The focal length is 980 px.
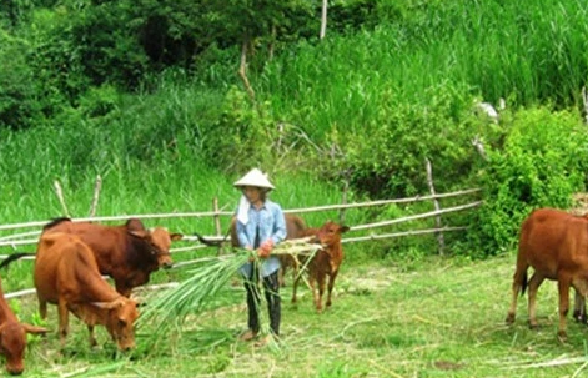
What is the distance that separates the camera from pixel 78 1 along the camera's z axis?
23.6 metres

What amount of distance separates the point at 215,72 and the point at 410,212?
848 centimetres

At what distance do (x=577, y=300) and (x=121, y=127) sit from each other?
1174 centimetres

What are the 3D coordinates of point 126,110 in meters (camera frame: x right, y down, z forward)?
(-3.27, -1.54, 19.24)

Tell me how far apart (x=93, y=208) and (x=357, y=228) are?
3.06 metres

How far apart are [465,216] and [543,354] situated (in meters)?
5.19

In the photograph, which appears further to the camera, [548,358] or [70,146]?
[70,146]

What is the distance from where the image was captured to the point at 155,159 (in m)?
15.9

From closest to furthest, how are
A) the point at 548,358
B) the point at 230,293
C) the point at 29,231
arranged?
1. the point at 548,358
2. the point at 230,293
3. the point at 29,231

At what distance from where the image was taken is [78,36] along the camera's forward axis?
22618 mm

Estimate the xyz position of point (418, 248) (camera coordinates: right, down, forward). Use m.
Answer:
(1.47, 0.70, 11.55)

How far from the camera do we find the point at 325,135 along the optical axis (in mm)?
14905

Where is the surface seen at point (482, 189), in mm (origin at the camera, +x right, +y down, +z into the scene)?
(2210, 1, 11546)

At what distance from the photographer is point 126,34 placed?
22.5 meters

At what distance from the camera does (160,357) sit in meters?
7.02

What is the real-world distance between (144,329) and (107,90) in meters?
14.5

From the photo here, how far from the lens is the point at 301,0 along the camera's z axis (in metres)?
16.9

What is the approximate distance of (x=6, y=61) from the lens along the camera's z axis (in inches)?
828

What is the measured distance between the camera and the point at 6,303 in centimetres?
681

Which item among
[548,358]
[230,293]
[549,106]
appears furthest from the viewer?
[549,106]

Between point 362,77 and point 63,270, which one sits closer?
point 63,270

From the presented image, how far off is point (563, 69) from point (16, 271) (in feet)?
28.1

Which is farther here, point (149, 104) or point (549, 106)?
point (149, 104)
